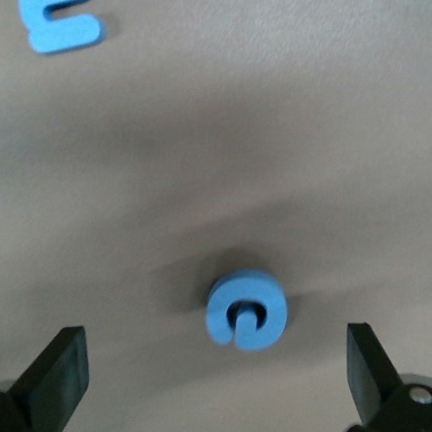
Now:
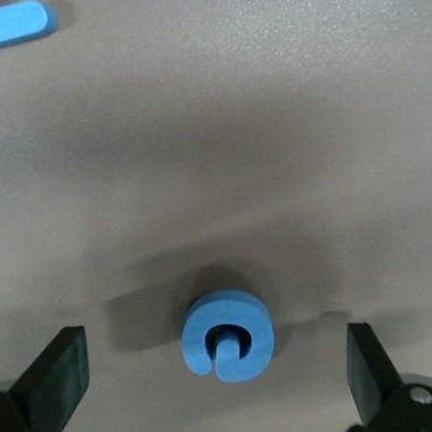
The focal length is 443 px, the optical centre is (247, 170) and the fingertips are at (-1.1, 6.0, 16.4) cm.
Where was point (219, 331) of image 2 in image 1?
[239, 305]
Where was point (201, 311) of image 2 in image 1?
[222, 289]
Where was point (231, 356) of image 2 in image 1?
[250, 327]
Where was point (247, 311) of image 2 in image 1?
[263, 288]
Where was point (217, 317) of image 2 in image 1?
[236, 293]
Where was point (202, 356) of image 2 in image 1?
[223, 327]
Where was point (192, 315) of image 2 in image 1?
[215, 292]
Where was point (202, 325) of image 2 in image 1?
[224, 300]
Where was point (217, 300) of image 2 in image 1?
[236, 278]
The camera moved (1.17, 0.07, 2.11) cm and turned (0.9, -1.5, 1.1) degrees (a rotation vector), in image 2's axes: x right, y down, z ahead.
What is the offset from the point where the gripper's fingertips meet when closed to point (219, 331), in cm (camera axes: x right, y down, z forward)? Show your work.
Same point in image 1: (239, 305)
Lens distortion: small
Without the rotation = (239, 305) rotated by (-0.9, 1.5, -1.1) degrees = (253, 313)
Parallax in x = 253 − 219 = 34 px
Pixels from centre = 253 − 247 = 6 px
Depth = (focal length × move right − pixels from centre × move ahead) ÷ parallax = (443 × 1.17 − 6 × 2.11) ÷ 34 = (518.31 − 12.66) ÷ 34 = 505.65 ÷ 34 = 14.9 cm
Right of the camera = (x − centre x) × depth ÷ focal length = (219 − 247) × 14.9 ÷ 443 = -0.9 cm
Down from the camera = (y − centre y) × depth ÷ focal length = (331 − 170) × 14.9 ÷ 443 = 5.4 cm
From the fingertips = (right, down, depth) − fingertips = (-0.9, 5.4, 14.9) − (-1.1, 6.0, 16.4) = (0.2, -0.6, -1.5) cm
Between the fingers? yes
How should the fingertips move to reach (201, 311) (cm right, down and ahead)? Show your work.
Same point in image 1: (222, 289)
Lens distortion: small
Without the rotation = (222, 289) rotated by (-0.9, 1.5, -1.1) degrees = (236, 297)
Parallax in x = 236 − 201 = 35 px
Pixels from centre = 236 − 247 = -11 px
Depth = (focal length × move right − pixels from centre × move ahead) ÷ parallax = (443 × 1.17 − (-11) × 2.11) ÷ 35 = (518.31 − (-23.21)) ÷ 35 = 541.52 ÷ 35 = 15.5 cm
Right of the camera = (x − centre x) × depth ÷ focal length = (201 − 247) × 15.5 ÷ 443 = -1.6 cm
Down from the camera = (y − centre y) × depth ÷ focal length = (311 − 170) × 15.5 ÷ 443 = 4.9 cm
From the fingertips = (right, down, depth) − fingertips = (-1.6, 4.9, 15.5) − (-1.1, 6.0, 16.4) = (-0.5, -1.1, -0.9) cm
Between the fingers? maybe
